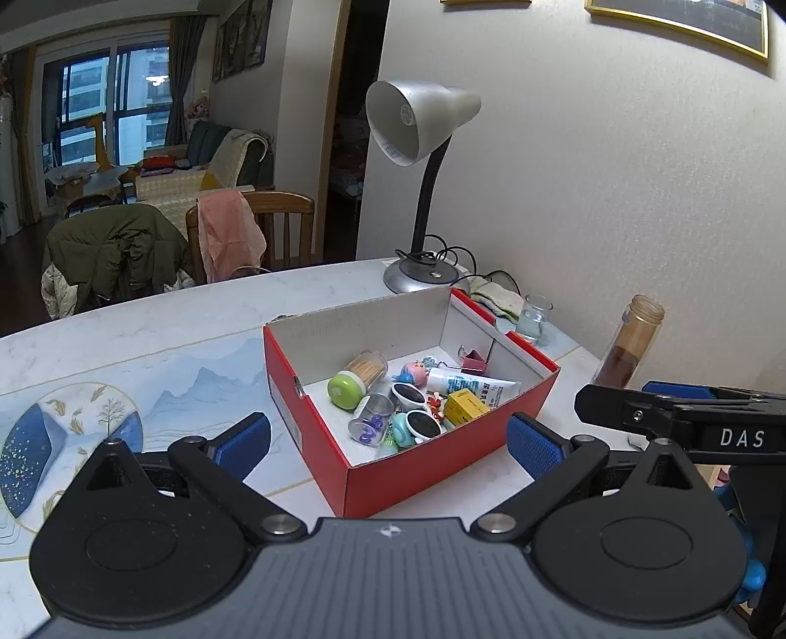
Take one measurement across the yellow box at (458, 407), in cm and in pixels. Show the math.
Physical size ≈ 4.7 cm
Opposite edges: (444, 415), (478, 398)
Size in pixels = √((478 - 444)² + (415 - 398)²) = 38 px
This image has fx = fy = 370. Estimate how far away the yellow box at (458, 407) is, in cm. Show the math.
Depth = focal length · physical size / size in pixels = 370 · 4.7 / 38 = 45.8 cm
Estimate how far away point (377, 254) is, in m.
1.321
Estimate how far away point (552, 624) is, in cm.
3.5
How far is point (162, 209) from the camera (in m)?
1.639
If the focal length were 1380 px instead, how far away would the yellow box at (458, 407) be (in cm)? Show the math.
Depth = focal length · physical size / size in pixels = 1380 · 4.7 / 38 = 170.7 cm
